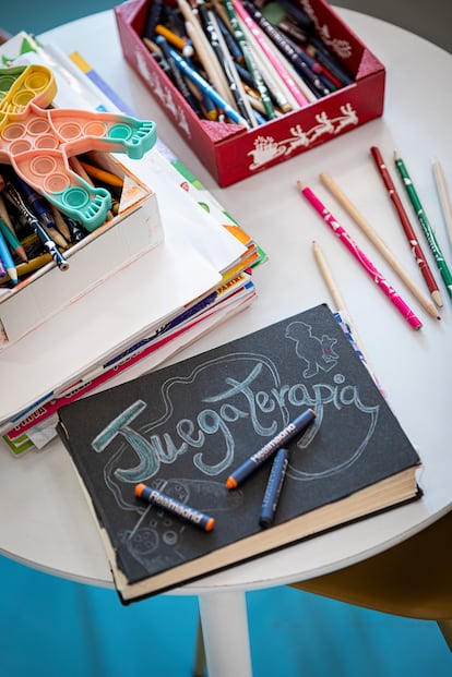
Q: how wide the colored pencil at pixel (406,226) is?
A: 0.3 in
Q: open gripper how much for the natural wood pencil at pixel (379,244)?
A: 0.3 in
Q: How long is the blue wax crayon at pixel (270,448) in actual size?
A: 3.3 in
